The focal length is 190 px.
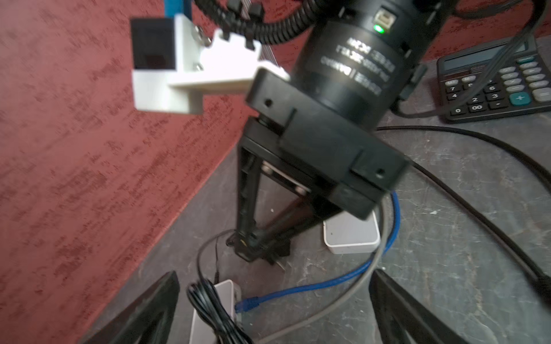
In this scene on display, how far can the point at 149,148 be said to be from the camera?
18.96 inches

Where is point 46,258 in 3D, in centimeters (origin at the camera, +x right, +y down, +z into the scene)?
(-43.8, 15.9, 37.4)

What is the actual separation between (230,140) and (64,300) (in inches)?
20.39

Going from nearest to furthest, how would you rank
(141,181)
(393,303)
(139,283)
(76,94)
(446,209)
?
1. (393,303)
2. (446,209)
3. (76,94)
4. (139,283)
5. (141,181)

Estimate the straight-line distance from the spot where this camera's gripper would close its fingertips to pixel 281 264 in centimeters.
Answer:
22.2

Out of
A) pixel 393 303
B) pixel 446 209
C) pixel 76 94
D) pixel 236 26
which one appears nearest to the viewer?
pixel 393 303

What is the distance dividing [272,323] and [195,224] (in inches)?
11.33

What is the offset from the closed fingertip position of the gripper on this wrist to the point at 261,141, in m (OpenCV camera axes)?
(-0.005, -0.064, 0.002)

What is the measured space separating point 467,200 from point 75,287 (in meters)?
0.708

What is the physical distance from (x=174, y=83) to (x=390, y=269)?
0.278 metres

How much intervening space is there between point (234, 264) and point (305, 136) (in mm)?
328

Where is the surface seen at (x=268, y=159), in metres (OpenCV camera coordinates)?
(-0.003, -0.005, 0.097)

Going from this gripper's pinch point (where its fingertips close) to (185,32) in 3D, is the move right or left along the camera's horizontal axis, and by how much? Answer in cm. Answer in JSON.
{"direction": "left", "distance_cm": 4.3}

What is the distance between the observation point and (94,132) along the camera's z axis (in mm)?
403

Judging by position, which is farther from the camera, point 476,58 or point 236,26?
point 476,58

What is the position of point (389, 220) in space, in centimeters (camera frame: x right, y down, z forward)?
(16.0, 6.4, 26.7)

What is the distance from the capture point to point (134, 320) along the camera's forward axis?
0.067m

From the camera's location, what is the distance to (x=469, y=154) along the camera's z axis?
0.273 m

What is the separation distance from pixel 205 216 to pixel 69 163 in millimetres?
278

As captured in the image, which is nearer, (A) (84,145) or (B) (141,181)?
(A) (84,145)

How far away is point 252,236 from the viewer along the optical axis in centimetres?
12.8

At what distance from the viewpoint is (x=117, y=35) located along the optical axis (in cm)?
41.3

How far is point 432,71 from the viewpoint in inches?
16.49

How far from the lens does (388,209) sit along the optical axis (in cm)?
27.7

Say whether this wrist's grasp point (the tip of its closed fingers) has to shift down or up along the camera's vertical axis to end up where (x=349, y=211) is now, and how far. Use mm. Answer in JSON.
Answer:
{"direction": "up", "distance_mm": 36}

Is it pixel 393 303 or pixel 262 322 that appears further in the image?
pixel 262 322

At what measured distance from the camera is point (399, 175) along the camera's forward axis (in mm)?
67
